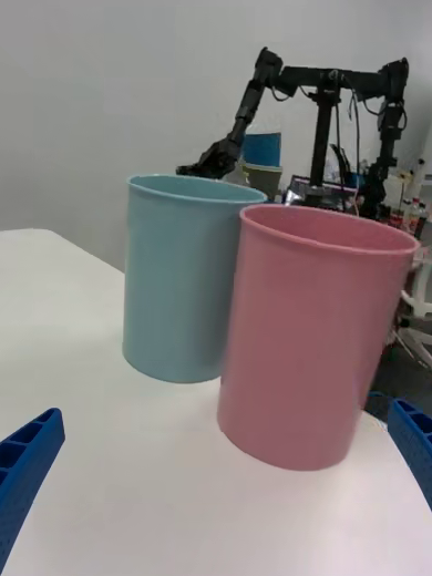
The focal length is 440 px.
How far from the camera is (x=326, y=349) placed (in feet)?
1.172

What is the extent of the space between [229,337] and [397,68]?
32.09 inches

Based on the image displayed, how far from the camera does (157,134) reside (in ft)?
5.937

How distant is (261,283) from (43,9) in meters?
1.453

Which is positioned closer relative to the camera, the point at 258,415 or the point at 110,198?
the point at 258,415

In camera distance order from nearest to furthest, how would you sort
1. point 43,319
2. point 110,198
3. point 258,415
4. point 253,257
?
point 253,257, point 258,415, point 43,319, point 110,198

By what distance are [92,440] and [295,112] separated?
229.9 cm

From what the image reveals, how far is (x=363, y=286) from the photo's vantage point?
0.337 meters

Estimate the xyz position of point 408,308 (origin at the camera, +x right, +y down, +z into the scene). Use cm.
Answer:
(101.1, 10.8, 226.8)

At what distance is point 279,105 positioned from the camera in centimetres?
226.0

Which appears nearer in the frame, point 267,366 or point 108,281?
point 267,366

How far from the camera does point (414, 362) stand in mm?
2505

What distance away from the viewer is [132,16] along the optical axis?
1573 mm

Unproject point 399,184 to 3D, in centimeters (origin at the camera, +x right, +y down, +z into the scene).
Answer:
(111.6, -63.1, 262.9)

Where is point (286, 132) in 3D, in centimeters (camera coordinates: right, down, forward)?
(38.1, -84.3, 235.8)

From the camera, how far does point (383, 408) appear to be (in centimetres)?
202.1

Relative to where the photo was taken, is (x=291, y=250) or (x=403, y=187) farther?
(x=403, y=187)

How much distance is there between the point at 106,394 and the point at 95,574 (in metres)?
0.208

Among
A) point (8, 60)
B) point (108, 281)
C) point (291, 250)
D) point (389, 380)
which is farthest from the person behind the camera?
point (389, 380)

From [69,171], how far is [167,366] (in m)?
1.292

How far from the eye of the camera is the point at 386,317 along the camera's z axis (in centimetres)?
36.8

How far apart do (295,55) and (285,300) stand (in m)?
2.241

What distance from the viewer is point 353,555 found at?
33.1cm
